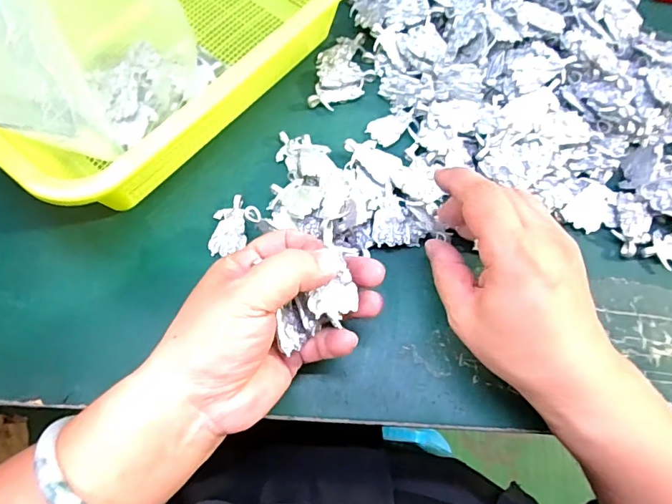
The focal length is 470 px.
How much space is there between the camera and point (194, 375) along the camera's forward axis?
0.201m

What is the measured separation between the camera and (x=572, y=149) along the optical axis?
12.79 inches

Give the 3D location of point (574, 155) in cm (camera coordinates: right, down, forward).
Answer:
(16.1, -6.5, 32.5)

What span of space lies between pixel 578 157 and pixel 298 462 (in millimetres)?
279

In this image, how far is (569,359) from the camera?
222 mm

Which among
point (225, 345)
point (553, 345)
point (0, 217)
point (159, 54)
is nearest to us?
point (225, 345)

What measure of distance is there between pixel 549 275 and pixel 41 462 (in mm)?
241

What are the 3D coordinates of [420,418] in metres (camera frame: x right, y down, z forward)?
(0.049, 0.096, 0.274)

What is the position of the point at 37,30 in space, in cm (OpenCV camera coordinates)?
(-13.6, -10.1, 20.9)

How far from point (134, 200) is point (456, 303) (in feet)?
0.708

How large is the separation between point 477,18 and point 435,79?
0.054 m

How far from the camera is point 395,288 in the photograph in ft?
0.999

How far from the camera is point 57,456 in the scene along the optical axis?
20.1 centimetres

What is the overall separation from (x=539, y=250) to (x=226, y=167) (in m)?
0.211

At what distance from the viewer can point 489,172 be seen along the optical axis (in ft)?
1.044

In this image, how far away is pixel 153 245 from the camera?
308 mm

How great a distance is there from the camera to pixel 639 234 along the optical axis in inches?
12.32

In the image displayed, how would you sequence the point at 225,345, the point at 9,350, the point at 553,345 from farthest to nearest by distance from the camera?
the point at 9,350 → the point at 553,345 → the point at 225,345

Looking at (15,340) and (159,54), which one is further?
(159,54)

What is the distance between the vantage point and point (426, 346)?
0.947 ft

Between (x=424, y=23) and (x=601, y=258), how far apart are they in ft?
0.686

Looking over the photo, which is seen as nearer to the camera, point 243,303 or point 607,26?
point 243,303

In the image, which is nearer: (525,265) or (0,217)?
(525,265)
